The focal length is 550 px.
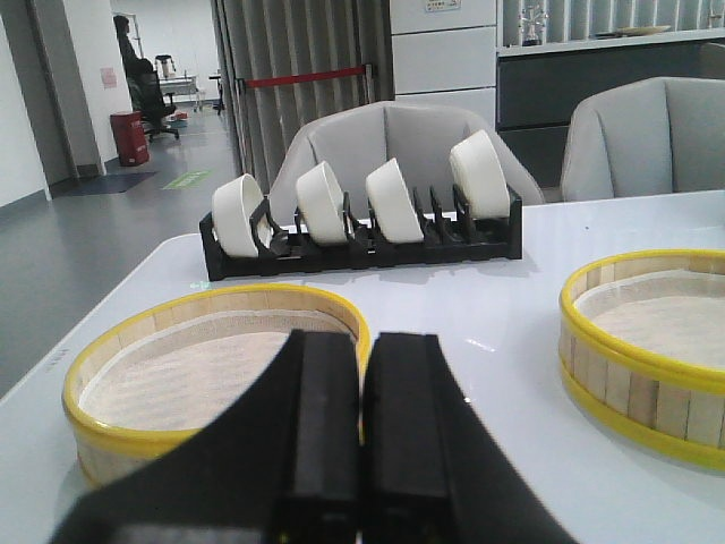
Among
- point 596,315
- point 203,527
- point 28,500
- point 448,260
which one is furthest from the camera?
point 448,260

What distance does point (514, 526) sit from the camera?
0.066 m

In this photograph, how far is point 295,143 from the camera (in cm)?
104.9

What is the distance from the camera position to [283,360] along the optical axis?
0.327 feet

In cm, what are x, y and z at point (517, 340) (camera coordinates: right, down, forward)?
(14.3, 8.7, 51.8)

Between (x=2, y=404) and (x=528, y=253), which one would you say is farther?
(x=528, y=253)

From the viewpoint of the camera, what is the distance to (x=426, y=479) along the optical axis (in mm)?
74

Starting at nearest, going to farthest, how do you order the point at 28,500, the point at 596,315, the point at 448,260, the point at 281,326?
the point at 28,500 < the point at 596,315 < the point at 281,326 < the point at 448,260

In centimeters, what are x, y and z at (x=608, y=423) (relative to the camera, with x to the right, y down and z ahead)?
(17.1, 12.3, 39.0)

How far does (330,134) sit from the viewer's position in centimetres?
104.6

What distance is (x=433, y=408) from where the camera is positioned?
0.292 feet

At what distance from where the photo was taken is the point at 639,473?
0.351m

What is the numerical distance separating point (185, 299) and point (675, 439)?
400mm

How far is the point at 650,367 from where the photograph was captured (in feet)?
1.162

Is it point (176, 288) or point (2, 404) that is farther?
point (176, 288)

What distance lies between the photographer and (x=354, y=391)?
0.094 m

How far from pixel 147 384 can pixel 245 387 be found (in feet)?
0.268

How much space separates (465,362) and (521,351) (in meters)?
0.053

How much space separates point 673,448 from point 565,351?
100 millimetres

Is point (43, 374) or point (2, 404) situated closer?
point (2, 404)

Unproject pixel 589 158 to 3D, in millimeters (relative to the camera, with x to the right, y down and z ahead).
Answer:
(410, -161, 1012)

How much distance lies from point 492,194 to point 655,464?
381 millimetres
